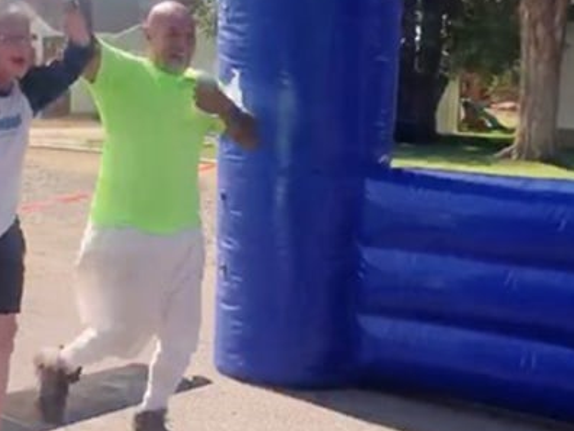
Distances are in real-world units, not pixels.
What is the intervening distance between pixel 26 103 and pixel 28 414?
1543mm

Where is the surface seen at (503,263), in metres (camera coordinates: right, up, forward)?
(0.88, -0.19, 5.21)

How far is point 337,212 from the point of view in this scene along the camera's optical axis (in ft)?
18.4

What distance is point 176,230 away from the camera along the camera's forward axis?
4.68 meters

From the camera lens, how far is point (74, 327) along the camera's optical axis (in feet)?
23.8

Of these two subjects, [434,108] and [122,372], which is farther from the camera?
[434,108]

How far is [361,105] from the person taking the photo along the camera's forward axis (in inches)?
220

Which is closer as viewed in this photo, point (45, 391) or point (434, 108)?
point (45, 391)

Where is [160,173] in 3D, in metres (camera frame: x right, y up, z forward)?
(-0.46, 0.15, 4.65)

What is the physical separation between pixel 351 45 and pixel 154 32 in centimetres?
114

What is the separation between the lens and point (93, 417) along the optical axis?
17.3ft

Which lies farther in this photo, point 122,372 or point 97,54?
point 122,372

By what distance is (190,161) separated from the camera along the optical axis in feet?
15.5

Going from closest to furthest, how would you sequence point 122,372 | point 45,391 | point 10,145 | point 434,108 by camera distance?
point 10,145 → point 45,391 → point 122,372 → point 434,108

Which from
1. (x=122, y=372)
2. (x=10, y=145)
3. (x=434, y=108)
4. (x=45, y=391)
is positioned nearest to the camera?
(x=10, y=145)

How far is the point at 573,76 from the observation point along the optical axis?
2835 cm

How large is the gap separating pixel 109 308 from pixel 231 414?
937 millimetres

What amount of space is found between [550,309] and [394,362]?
80 centimetres

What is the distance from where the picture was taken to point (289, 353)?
568cm

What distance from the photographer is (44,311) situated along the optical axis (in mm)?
7677

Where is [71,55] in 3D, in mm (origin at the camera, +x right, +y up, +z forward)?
(-765, 567, 4498)

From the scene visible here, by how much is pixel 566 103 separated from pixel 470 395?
24.1 metres

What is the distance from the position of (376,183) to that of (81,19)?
1.69 metres
